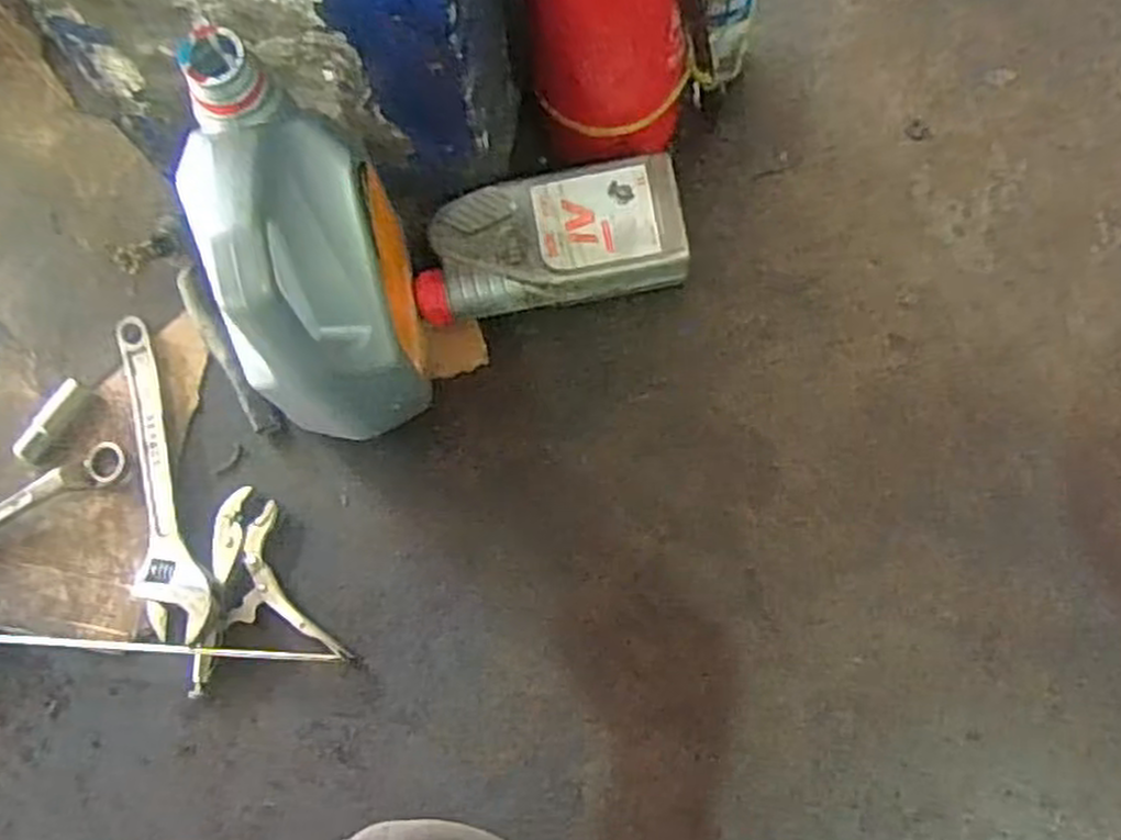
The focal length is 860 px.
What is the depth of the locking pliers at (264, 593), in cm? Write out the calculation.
Opposite edges: (252, 486), (194, 697)
Real size across the line of sight ~ 18.2 cm
Size in the image = sqrt((252 - 194)**2 + (697 - 486)**2) = 219 px
Depth = focal length * real size / size in the image = 860 * 18.2 / 219 = 71.5 cm
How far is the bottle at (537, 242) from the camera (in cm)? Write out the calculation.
Opposite edges: (415, 278), (686, 230)
Real size across the line of sight ~ 23.3 cm
Size in the image = sqrt((686 - 415)**2 + (278 - 230)**2) = 275 px
Depth = focal length * real size / size in the image = 860 * 23.3 / 275 = 72.9 cm
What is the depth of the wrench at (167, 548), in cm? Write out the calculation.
Opposite edges: (117, 325), (191, 647)
Real size across the line of sight ~ 28.0 cm
Size in the image = sqrt((191 - 117)**2 + (647 - 325)**2) = 330 px
Depth = focal length * real size / size in the image = 860 * 28.0 / 330 = 73.0 cm
